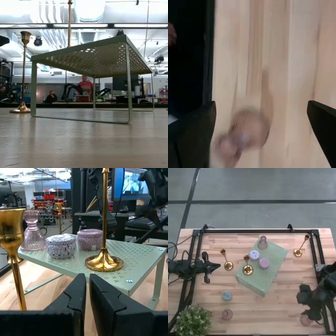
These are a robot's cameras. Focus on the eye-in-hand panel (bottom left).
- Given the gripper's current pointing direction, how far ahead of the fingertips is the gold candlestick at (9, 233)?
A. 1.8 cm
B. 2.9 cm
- B
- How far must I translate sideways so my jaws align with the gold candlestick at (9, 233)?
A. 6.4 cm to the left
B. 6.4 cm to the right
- A
